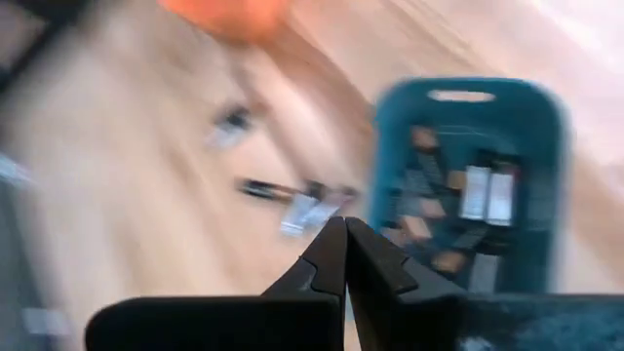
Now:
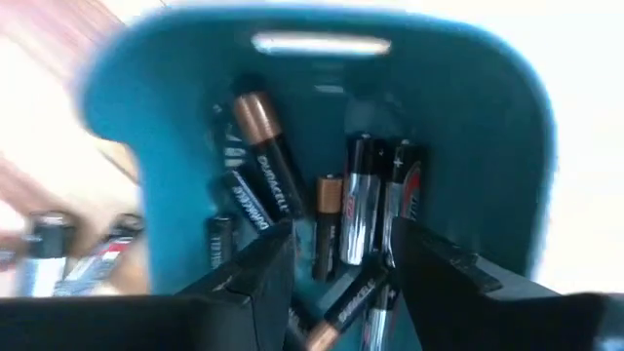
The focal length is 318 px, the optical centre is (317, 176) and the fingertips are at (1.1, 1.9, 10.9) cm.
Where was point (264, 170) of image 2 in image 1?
[425, 163]
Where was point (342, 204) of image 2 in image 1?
[463, 184]
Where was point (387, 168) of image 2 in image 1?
[493, 165]
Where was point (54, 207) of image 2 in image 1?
[313, 176]
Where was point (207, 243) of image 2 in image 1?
[388, 200]
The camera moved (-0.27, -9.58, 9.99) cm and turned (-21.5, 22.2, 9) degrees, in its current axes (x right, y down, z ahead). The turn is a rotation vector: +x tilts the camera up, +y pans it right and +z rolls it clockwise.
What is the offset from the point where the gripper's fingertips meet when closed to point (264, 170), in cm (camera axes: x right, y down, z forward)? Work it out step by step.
In image 1: (425, 163)
Lens distortion: small
Without the rotation = (425, 163) rotated by (21.5, -22.2, -9) degrees = (288, 30)
Parallax in y = 30 - 170 = -140 px
Pixels from centre = 30 - 176 = -146 px
Depth = (focal length * move down - pixels from centre * move ahead) / parallax = (318 * (-9.58) - (-146) * 9.99) / (-140) = (-3046.44 - (-1458.54)) / (-140) = -1587.9 / (-140) = 11.3 cm
Right of the camera = (x - centre x) * depth / focal length = (264 - 317) * 11.3 / 318 = -1.9 cm
Down from the camera = (y - centre y) * depth / focal length = (170 - 176) * 11.3 / 318 = -0.2 cm
Offset = (right, down, depth) - fingertips = (-1.9, -0.2, 11.3) - (1.1, 1.9, 10.9) = (-3.0, -2.1, 0.4) cm
Between the fingers? maybe
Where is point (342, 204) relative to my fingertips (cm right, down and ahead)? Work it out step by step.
In image 1: (463, 184)
Lens distortion: small
Without the rotation = (463, 184) rotated by (21.5, -22.2, -9) degrees = (325, 50)
Parallax in y = 50 - 204 = -154 px
Pixels from centre = 50 - 176 = -126 px
Depth = (focal length * move down - pixels from centre * move ahead) / parallax = (318 * (-9.58) - (-126) * 9.99) / (-154) = (-3046.44 - (-1258.74)) / (-154) = -1787.7 / (-154) = 11.6 cm
Right of the camera = (x - centre x) * depth / focal length = (342 - 317) * 11.6 / 318 = 0.9 cm
Down from the camera = (y - centre y) * depth / focal length = (204 - 176) * 11.6 / 318 = 1.0 cm
Offset = (right, down, depth) - fingertips = (0.9, 1.0, 11.6) - (1.1, 1.9, 10.9) = (-0.2, -0.9, 0.7) cm
Between the fingers? maybe
